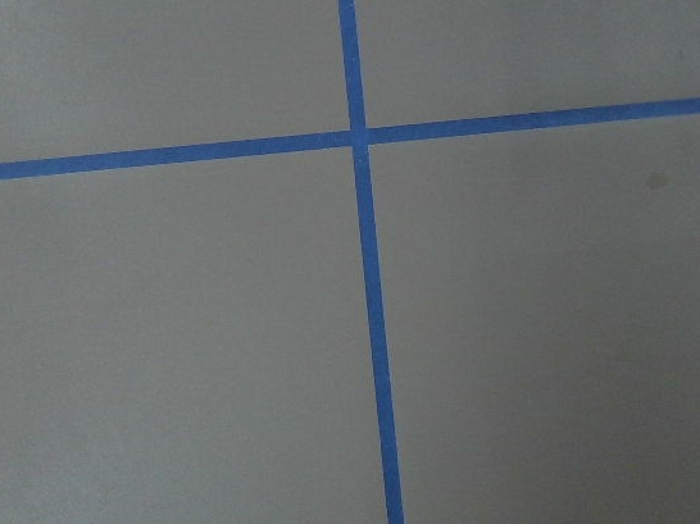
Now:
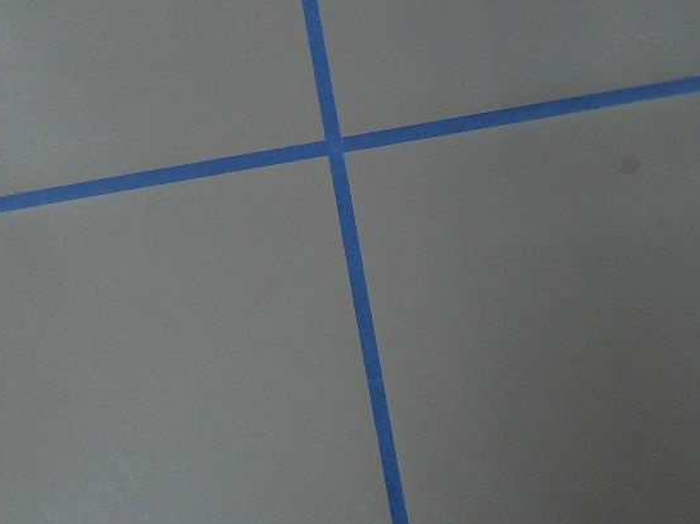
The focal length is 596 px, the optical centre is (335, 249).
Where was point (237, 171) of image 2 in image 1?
[257, 154]
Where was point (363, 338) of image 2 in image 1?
[373, 335]
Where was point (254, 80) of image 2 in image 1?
[281, 62]
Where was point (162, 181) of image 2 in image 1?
[179, 159]
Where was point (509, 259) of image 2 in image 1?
[527, 266]
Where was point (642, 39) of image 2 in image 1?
[682, 51]
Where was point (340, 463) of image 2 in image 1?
[340, 459]
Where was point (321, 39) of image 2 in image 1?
[353, 25]
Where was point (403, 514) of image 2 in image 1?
[399, 515]
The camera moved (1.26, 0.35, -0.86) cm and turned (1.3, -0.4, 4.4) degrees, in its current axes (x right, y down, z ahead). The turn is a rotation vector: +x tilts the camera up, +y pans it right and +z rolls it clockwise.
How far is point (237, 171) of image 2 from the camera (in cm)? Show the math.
Match in image 1: (257, 154)
Lens distortion: small
Corrected for the turn = (257, 154) rotated by (-1.3, 0.4, -4.4) degrees = (255, 174)
Parallax in x = 255 - 237 = 18 px
Pixels from centre = 255 - 335 = -80 px
Depth = (focal length * move right - pixels from centre * move ahead) / parallax = (596 * 1.26 - (-80) * (-0.86)) / 18 = (750.96 - 68.8) / 18 = 682.16 / 18 = 37.9 cm
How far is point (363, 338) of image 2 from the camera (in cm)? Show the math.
Match in image 1: (373, 335)
Lens distortion: small
Corrected for the turn = (373, 335) rotated by (-1.3, 0.4, -4.4) degrees = (384, 346)
Parallax in x = 384 - 363 = 21 px
Pixels from centre = 384 - 335 = 49 px
Depth = (focal length * move right - pixels from centre * move ahead) / parallax = (596 * 1.26 - 49 * (-0.86)) / 21 = (750.96 - (-42.14)) / 21 = 793.1 / 21 = 37.8 cm
